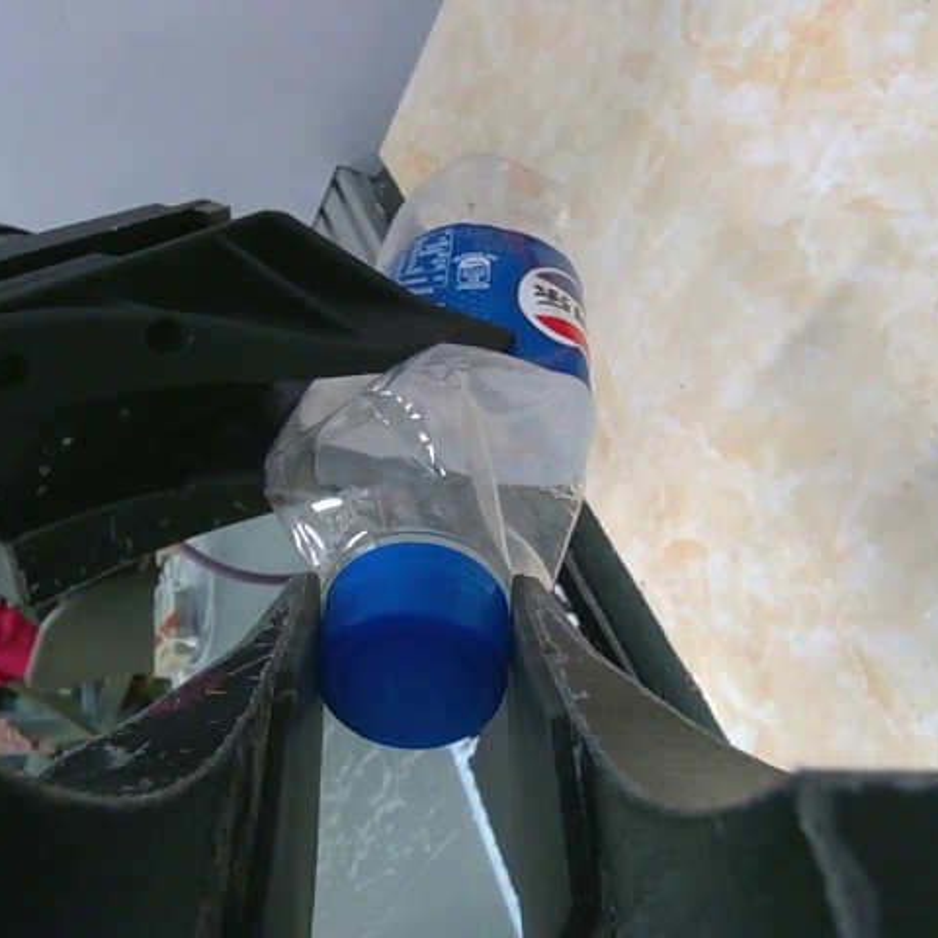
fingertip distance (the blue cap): 2 centimeters
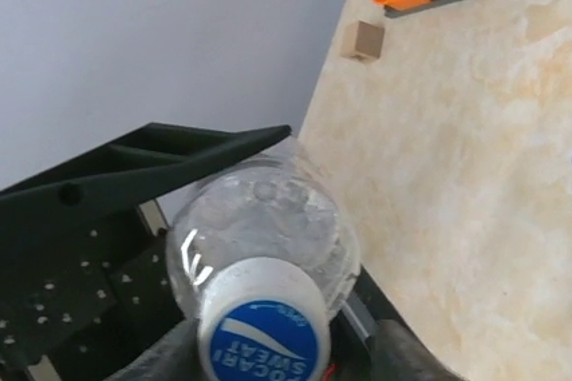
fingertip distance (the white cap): 2 centimeters
